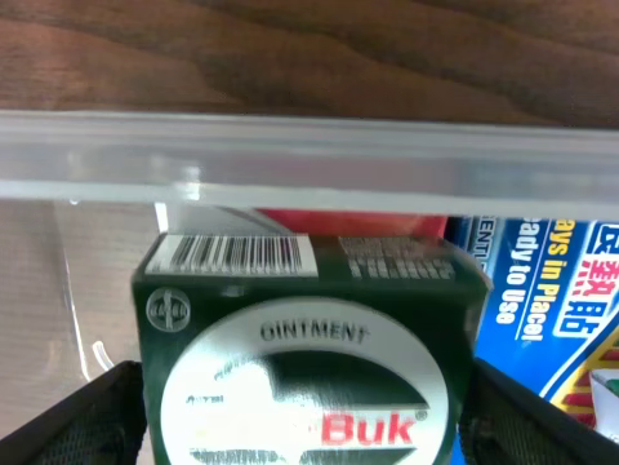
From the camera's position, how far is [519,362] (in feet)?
0.395

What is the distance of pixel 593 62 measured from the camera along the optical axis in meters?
0.123

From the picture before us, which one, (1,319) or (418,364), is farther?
(1,319)

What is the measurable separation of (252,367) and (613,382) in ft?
0.319

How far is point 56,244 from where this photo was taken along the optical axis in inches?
5.53

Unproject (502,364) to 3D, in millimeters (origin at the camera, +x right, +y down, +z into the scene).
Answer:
(55, 38, 121)

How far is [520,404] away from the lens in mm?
72

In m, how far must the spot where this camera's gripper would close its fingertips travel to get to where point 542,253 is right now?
0.071

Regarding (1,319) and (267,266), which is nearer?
(267,266)

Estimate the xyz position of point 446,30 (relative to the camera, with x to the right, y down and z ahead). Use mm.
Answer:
(39, -57, 119)

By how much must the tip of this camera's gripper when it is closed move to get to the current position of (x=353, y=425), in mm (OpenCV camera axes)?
(14, 3, -14)

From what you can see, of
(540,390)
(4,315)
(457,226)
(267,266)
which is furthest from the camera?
(4,315)

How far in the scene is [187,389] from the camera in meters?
0.077

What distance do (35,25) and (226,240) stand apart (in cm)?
9.3

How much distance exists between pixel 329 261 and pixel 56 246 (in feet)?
0.361

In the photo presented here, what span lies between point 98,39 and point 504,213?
121mm

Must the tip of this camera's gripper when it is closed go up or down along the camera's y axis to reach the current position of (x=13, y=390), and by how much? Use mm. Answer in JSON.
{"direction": "down", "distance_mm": 30}

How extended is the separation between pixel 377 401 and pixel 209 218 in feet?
0.165

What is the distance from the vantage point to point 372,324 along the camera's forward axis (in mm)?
75

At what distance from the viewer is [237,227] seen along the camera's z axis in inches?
3.60

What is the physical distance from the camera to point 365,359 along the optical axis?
77 millimetres

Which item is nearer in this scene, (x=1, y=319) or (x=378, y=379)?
(x=378, y=379)

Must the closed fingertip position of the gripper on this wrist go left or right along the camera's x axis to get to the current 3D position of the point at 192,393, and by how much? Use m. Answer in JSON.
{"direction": "left", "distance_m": 0.017}

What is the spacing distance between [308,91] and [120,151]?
0.201 ft

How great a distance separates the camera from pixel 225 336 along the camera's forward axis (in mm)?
74

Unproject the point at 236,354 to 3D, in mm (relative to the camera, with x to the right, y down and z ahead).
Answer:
(-13, 22, 75)

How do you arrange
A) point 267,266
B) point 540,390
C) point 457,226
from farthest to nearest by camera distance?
point 540,390 > point 457,226 > point 267,266
